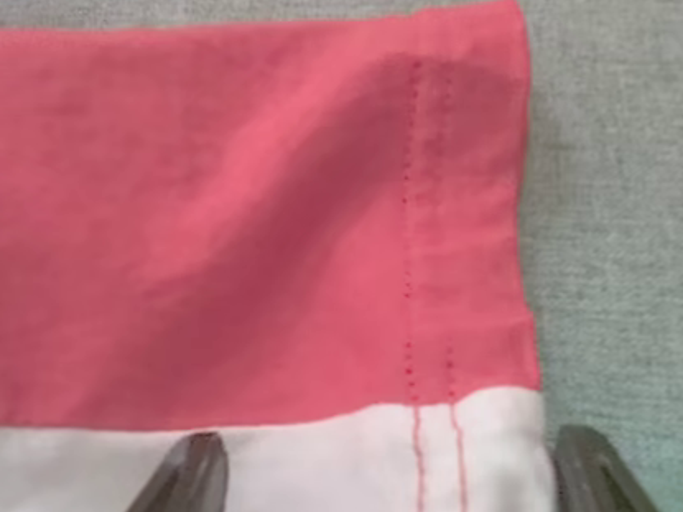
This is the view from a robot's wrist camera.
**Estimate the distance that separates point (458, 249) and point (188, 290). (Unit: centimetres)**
Close to 4.2 cm.

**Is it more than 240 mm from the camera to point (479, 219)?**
No.

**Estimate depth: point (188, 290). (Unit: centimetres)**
Roughly 12.0 cm from the viewpoint.

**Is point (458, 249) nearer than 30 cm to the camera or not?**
Yes.

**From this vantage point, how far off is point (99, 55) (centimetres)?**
13.2 cm, roughly.

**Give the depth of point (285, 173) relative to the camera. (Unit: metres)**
Approximately 0.130 m.

